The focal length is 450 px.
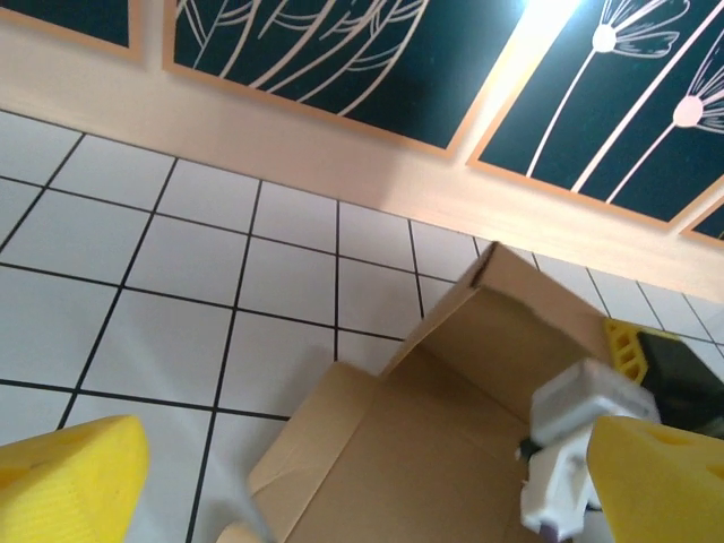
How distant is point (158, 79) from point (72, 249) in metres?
0.195

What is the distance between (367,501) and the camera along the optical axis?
0.347m

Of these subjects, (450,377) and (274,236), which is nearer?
(450,377)

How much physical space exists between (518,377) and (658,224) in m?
0.388

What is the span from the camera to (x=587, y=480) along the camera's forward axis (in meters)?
0.195

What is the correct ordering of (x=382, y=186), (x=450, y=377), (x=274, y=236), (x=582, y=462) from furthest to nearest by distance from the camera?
(x=382, y=186) → (x=274, y=236) → (x=450, y=377) → (x=582, y=462)

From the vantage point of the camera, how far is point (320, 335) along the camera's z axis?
1.427 feet

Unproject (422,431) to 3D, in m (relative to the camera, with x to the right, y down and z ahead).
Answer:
(0.056, 0.141, 0.401)

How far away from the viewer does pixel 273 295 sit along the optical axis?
0.446 m

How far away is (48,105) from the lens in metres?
0.477

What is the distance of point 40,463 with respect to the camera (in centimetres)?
7.0

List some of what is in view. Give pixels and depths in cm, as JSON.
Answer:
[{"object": "paper box", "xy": [453, 396], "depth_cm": 43.7}]

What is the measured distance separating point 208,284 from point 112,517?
360 mm

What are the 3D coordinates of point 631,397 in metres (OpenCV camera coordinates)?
(0.125, 0.057, 0.204)

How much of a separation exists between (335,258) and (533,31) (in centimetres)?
30.4

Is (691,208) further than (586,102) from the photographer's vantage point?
Yes

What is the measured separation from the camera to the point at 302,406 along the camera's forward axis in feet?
1.236

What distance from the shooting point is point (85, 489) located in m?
0.075
